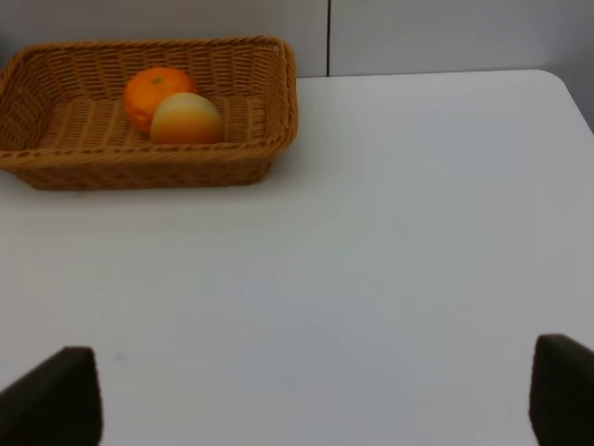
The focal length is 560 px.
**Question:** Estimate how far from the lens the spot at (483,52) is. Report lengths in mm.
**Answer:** 658 mm

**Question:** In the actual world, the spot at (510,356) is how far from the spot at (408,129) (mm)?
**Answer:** 280 mm

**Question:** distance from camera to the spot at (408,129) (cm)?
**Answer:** 60.8 cm

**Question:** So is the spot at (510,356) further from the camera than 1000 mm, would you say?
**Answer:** no

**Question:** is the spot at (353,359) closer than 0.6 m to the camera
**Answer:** yes

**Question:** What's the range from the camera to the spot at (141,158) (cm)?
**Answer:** 48.3 cm

